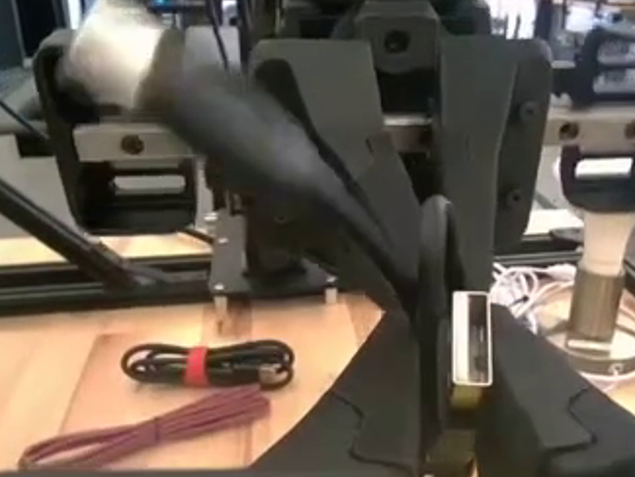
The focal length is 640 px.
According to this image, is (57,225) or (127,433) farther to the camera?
(57,225)

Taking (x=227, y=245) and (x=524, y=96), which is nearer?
(x=524, y=96)

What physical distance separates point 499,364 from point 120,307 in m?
0.59

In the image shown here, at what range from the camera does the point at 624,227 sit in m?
0.48

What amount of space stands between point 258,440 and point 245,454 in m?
0.01

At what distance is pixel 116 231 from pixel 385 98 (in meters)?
0.09

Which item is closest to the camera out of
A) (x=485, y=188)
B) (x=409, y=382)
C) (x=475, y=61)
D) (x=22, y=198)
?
(x=409, y=382)

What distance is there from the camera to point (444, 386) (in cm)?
8.7

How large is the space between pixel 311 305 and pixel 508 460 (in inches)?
21.76

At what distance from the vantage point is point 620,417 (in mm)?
66

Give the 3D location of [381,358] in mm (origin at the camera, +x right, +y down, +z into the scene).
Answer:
(9, 16, 83)

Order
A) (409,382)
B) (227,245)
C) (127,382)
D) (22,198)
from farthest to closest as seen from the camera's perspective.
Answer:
(227,245) → (22,198) → (127,382) → (409,382)

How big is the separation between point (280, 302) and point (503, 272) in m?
0.22

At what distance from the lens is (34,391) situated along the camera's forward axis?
0.51m

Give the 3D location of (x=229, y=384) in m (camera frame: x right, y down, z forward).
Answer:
(-0.067, 0.114, 0.507)

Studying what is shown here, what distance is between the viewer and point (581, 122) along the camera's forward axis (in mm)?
173

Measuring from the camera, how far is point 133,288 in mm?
624

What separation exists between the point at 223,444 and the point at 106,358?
155 millimetres

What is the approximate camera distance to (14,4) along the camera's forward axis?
213.72 inches

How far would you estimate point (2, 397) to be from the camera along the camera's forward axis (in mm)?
510

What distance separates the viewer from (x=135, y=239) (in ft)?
2.50

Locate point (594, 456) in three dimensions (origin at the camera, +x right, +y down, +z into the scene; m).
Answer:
(0.026, 0.021, 0.058)
